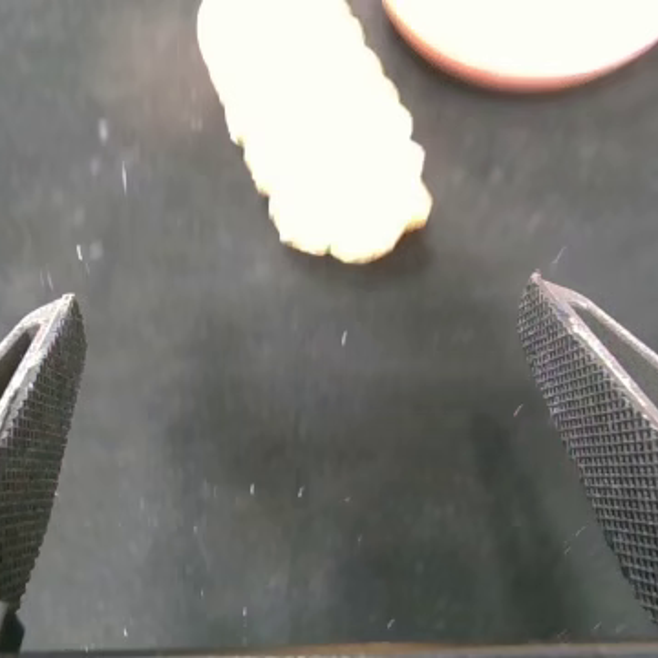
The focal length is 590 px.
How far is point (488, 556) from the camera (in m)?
0.189
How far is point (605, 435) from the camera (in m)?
0.094
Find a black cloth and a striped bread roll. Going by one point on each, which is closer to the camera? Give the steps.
Black cloth: at (229, 494), depth ≈ 19.8 cm
Striped bread roll: at (313, 125), depth ≈ 22.0 cm
Comparison: 19.8 < 22.0
Closer to the camera: black cloth
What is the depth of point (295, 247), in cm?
23.6
